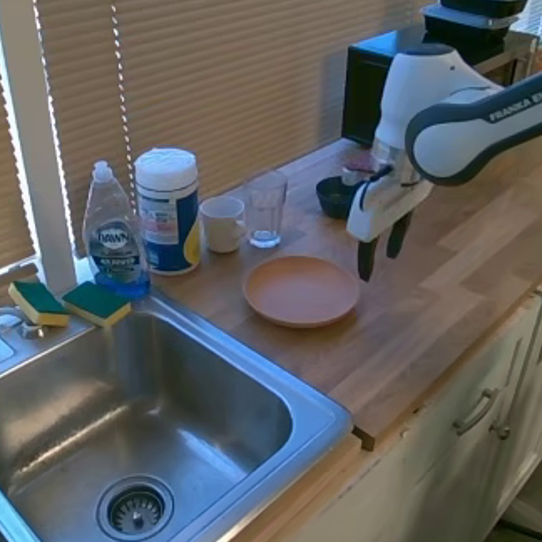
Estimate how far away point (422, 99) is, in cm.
86.8
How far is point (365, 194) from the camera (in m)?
0.912
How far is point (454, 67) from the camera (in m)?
0.849
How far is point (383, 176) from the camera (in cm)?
93.4
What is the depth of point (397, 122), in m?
0.897
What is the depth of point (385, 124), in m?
0.916
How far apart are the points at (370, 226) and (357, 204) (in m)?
0.037
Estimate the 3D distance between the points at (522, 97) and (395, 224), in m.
0.371
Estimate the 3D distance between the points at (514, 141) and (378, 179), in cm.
21.5
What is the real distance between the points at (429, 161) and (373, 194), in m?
0.128
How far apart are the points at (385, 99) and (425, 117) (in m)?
0.122
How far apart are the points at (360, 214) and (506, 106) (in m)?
0.255
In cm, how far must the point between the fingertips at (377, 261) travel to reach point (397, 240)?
4.9
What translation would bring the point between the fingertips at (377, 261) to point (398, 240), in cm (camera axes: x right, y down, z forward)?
3.6, -3.4, 0.6
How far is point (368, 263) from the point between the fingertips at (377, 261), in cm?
6.0
